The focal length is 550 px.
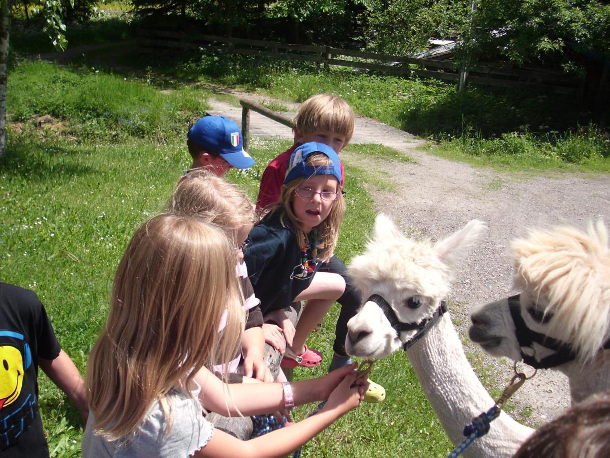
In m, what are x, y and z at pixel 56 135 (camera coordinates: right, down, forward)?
(-4.91, -1.85, 11.10)

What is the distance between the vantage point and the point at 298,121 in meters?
3.62

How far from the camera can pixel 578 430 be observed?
0.80 meters

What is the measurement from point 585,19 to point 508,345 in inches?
480

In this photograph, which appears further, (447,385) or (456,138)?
(456,138)

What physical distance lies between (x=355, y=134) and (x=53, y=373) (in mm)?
11860

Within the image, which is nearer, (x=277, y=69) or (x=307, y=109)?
(x=307, y=109)

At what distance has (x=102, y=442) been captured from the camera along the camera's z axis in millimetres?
1576

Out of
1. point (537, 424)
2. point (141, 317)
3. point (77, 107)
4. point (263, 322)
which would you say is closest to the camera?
point (141, 317)

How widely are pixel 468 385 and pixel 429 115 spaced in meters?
14.0

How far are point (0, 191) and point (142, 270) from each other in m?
5.54

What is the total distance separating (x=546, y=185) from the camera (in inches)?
390

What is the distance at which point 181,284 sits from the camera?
62.3 inches

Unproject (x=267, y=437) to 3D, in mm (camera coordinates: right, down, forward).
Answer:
(-116, 651, 1741)

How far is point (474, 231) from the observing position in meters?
2.15

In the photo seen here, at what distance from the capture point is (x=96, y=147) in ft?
32.7

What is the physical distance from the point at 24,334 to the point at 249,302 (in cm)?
86

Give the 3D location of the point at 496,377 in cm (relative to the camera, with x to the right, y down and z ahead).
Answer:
(143, 111, 407)

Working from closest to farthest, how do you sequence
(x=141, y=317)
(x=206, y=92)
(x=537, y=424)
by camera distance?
(x=141, y=317) → (x=537, y=424) → (x=206, y=92)

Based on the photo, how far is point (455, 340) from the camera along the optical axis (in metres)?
2.16

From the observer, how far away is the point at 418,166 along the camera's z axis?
10.8 m

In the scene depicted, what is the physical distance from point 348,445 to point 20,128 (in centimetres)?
1096

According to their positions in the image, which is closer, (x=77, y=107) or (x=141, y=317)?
(x=141, y=317)
